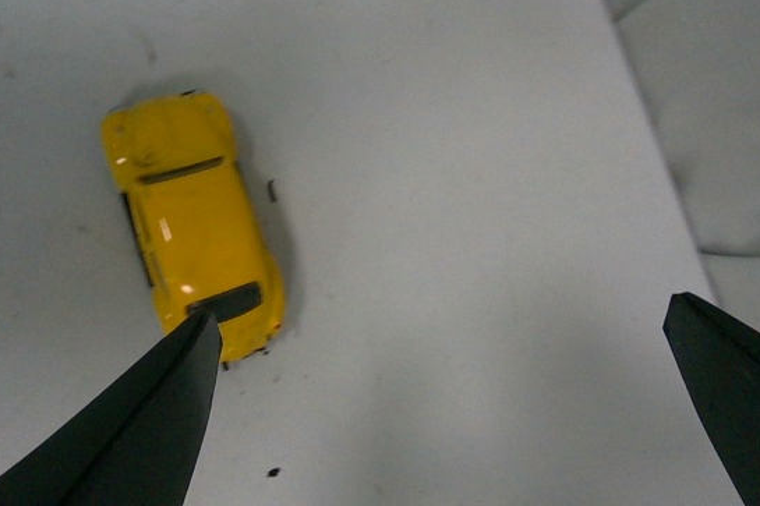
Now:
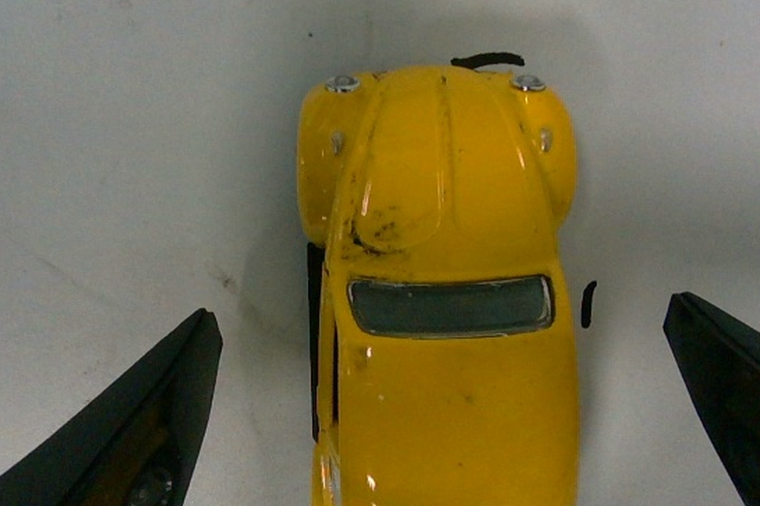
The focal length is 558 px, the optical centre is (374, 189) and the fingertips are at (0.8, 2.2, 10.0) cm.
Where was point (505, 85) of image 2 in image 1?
[189, 96]
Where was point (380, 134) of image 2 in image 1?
[137, 122]
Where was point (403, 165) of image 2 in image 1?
[149, 131]
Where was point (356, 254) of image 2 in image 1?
[139, 168]
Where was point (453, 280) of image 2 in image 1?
[181, 167]
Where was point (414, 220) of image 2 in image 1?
[160, 149]
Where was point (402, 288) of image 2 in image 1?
[160, 173]
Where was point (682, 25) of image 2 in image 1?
[273, 61]
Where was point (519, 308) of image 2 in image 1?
[211, 166]
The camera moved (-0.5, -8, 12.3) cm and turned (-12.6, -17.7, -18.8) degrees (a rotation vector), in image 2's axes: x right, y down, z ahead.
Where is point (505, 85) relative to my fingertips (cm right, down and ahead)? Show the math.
Match in image 1: (189, 96)
Lens distortion: small
Without the rotation = (189, 96) rotated by (12.6, 17.7, 18.8) degrees = (420, -58)
Disparity in y = -58 − 85 = -143 px
Pixels from centre = -58 − 189 = -247 px
Depth = (focal length × move down − pixels from centre × move ahead) ÷ disparity = (558 × (-8) − (-247) × 12.3) ÷ (-143) = (-4464 − (-3038.1)) ÷ (-143) = -1425.9 ÷ (-143) = 10.0 cm
Right of the camera = (x − centre x) × depth ÷ focal length = (505 − 374) × 10.0 ÷ 558 = 2.3 cm
Down from the camera = (y − centre y) × depth ÷ focal length = (85 − 189) × 10.0 ÷ 558 = -1.9 cm
Offset = (right, down, depth) − fingertips = (2.3, -1.9, 10.0) − (0.8, 2.2, 10.0) = (1.5, -4.1, 0.0) cm
Between the fingers? no
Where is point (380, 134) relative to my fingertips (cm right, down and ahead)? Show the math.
Match in image 1: (137, 122)
Lens distortion: small
Without the rotation = (137, 122) rotated by (12.6, 17.7, 18.8) degrees = (364, -43)
Disparity in y = -43 − 134 = -177 px
Pixels from centre = -43 − 189 = -232 px
Depth = (focal length × move down − pixels from centre × move ahead) ÷ disparity = (558 × (-8) − (-232) × 12.3) ÷ (-177) = (-4464 − (-2853.6)) ÷ (-177) = -1610.4 ÷ (-177) = 9.1 cm
Right of the camera = (x − centre x) × depth ÷ focal length = (380 − 374) × 9.1 ÷ 558 = 0.1 cm
Down from the camera = (y − centre y) × depth ÷ focal length = (134 − 189) × 9.1 ÷ 558 = -0.9 cm
Offset = (right, down, depth) − fingertips = (0.1, -0.9, 9.1) − (0.8, 2.2, 10.0) = (-0.7, -3.1, -0.9) cm
Between the fingers? no
